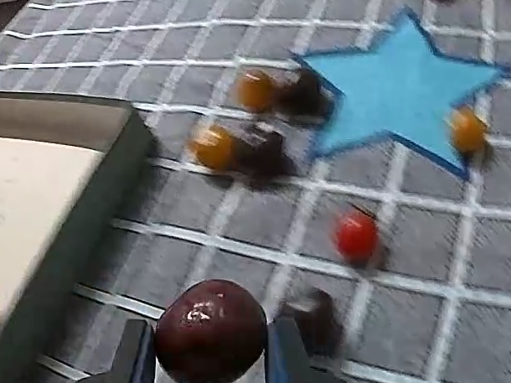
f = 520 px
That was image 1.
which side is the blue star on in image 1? Right.
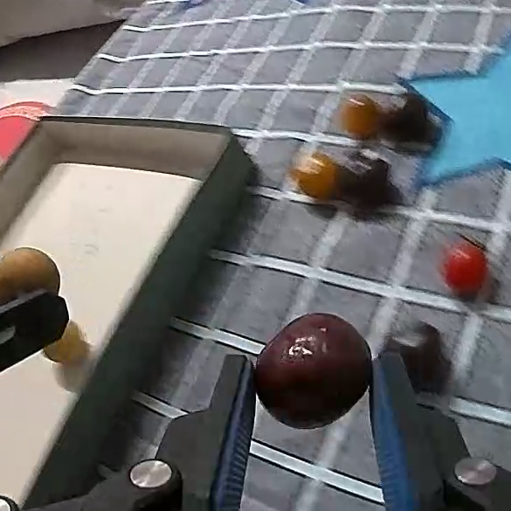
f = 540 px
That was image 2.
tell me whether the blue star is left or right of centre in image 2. Right.
